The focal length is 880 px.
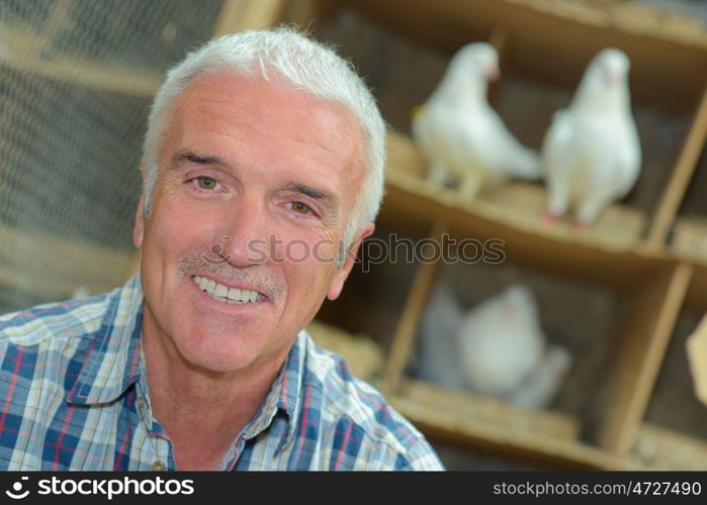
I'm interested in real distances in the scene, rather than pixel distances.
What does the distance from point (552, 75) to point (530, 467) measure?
2.42ft

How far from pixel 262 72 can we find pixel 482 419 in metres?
0.90

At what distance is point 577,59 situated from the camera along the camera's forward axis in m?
1.58

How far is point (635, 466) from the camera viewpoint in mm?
1396

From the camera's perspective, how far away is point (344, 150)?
2.47ft

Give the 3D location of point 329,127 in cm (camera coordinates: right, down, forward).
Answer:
(-2, -10, 74)

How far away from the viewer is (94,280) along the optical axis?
1.35 meters

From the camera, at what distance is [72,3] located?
1.09m

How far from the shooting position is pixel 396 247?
178cm

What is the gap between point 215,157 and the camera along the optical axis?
723 millimetres

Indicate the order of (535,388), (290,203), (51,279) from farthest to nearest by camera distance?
(535,388) → (51,279) → (290,203)

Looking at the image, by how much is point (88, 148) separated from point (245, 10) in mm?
294

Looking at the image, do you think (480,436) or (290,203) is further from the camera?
(480,436)

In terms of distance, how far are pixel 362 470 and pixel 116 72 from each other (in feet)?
2.37

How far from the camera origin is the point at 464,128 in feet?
4.77

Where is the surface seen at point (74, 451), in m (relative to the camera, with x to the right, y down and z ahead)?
(-0.23, 0.16, 0.71)

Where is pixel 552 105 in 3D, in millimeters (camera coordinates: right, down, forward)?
(405, -299, 1797)

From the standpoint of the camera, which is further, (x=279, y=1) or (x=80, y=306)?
(x=279, y=1)

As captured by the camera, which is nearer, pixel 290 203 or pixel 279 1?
pixel 290 203

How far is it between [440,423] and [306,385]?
0.63 meters

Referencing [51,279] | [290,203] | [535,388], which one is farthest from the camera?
[535,388]

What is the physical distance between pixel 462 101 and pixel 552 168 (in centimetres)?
19

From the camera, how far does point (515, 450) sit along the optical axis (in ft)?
4.82
